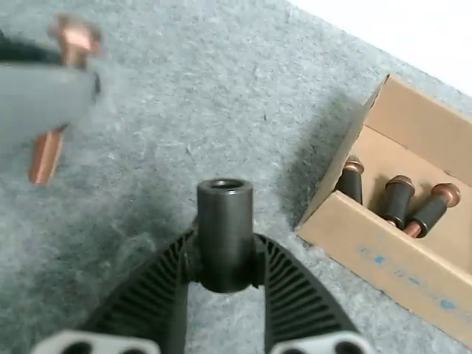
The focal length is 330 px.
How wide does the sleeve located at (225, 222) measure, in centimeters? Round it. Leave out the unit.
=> 2
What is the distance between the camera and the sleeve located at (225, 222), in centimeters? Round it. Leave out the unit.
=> 11
